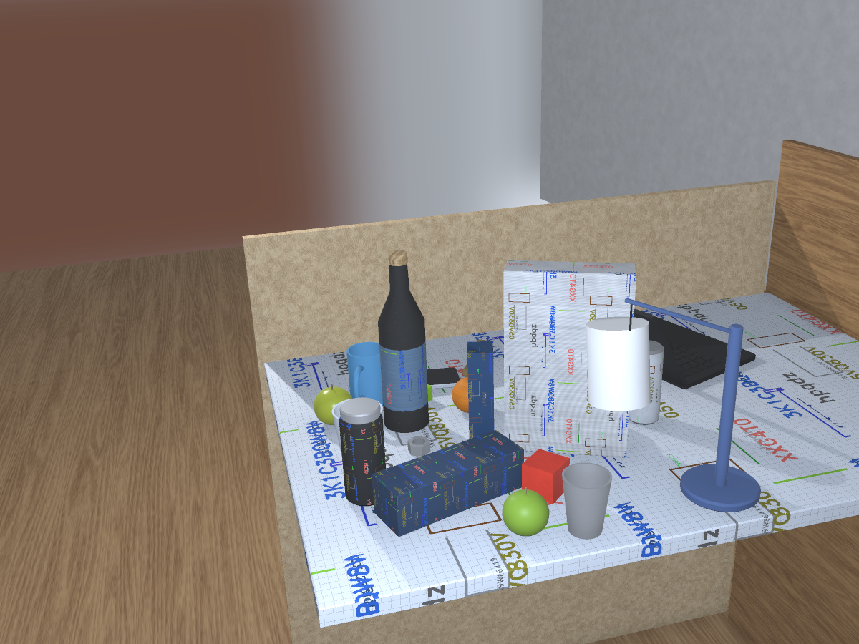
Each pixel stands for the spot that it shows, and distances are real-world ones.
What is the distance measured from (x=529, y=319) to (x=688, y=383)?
423 mm

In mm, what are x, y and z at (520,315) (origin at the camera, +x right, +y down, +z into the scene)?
(135, -9, 1301)

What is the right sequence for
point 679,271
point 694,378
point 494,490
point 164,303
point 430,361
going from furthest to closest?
point 164,303
point 679,271
point 430,361
point 694,378
point 494,490

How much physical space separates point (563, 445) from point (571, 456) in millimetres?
22

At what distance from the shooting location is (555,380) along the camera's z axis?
1330 millimetres

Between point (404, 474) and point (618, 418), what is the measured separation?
349 millimetres

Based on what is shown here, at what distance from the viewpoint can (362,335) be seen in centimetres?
182.0

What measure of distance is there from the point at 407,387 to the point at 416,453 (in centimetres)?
11.0

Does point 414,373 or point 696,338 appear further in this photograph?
point 696,338

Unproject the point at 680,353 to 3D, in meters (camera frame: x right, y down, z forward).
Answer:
(0.480, 0.060, 1.678)

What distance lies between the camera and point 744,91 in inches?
177.94

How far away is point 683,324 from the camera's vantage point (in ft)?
6.03

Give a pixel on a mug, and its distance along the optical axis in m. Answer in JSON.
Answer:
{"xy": [618, 363], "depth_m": 1.143}

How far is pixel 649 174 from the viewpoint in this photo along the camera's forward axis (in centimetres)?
535.3

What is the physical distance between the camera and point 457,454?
126.1 centimetres

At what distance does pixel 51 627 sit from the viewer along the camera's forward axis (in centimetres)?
243.1

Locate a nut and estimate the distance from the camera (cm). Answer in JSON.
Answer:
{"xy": [419, 446], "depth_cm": 138.0}

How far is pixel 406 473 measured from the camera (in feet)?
4.00
